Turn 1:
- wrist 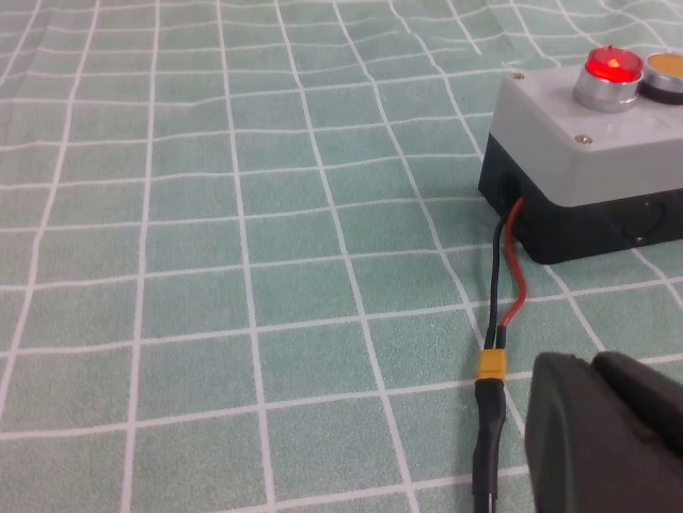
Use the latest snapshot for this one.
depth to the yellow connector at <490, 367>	10 in
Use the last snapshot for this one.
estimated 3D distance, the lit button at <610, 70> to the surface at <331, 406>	7 in
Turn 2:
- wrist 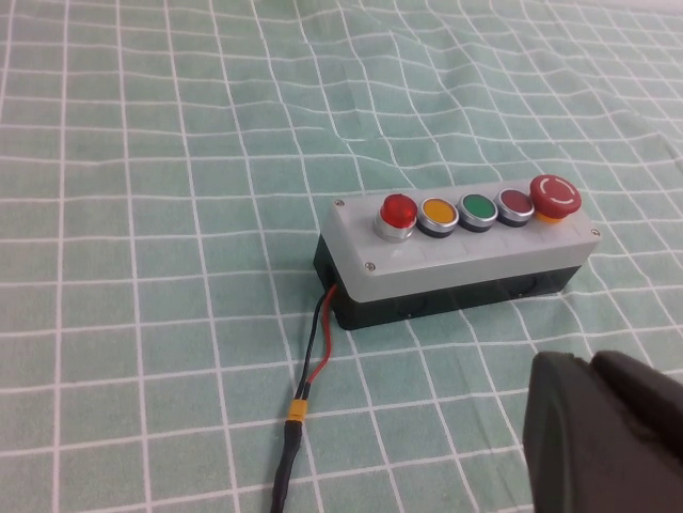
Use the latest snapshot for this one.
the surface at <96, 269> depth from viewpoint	18 in
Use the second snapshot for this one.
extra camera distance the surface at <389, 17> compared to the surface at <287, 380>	13 in
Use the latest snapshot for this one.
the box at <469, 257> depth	18 in
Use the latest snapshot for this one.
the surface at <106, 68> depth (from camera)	24 in
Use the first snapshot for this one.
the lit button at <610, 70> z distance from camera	11 in
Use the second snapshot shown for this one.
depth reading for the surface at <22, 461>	14 in
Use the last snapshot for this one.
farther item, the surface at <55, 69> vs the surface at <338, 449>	The surface at <55, 69>
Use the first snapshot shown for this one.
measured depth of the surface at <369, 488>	9 in
